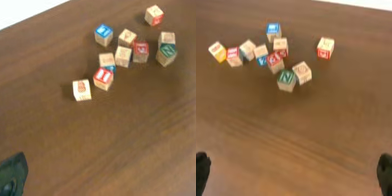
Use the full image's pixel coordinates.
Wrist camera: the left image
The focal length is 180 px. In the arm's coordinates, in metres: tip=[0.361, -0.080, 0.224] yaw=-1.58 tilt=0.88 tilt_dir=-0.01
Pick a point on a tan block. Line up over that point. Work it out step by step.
Tan block: pixel (81, 89)
Where the gripper would land: (114, 172)
Offset right in the picture ~ -0.064 m
Offset up in the picture ~ 0.145 m
Picture right, in the arm's axes = (cos(yaw), sin(yaw)) = (cos(-1.58), sin(-1.58)) = (-0.009, -1.000)
Picture up, in the arm's axes = (-sin(yaw), cos(yaw)) = (1.000, -0.009)
Move = offset right * picture right + offset up * picture up = -0.064 * (-0.009, -1.000) + 0.145 * (1.000, -0.009) = (0.146, 0.063) m
Goal = tip + move = (0.361, -0.080) + (0.146, 0.063) = (0.507, -0.017) m
Length of the move = sqrt(0.146**2 + 0.063**2) = 0.159 m
Already lined up (within 0.02 m)? 0.159 >= 0.02, so no
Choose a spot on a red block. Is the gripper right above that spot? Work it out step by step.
Red block: pixel (103, 77)
Where the gripper would land: (114, 172)
Offset right in the picture ~ -0.024 m
Offset up in the picture ~ 0.172 m
Picture right, in the arm's axes = (cos(yaw), sin(yaw)) = (cos(-1.58), sin(-1.58)) = (-0.009, -1.000)
Picture up, in the arm's axes = (-sin(yaw), cos(yaw)) = (1.000, -0.009)
Move = offset right * picture right + offset up * picture up = -0.024 * (-0.009, -1.000) + 0.172 * (1.000, -0.009) = (0.172, 0.022) m
Goal = tip + move = (0.361, -0.080) + (0.172, 0.022) = (0.533, -0.058) m
Length of the move = sqrt(0.172**2 + 0.022**2) = 0.173 m
Lined up (within 0.02 m)? 0.173 >= 0.02, so no
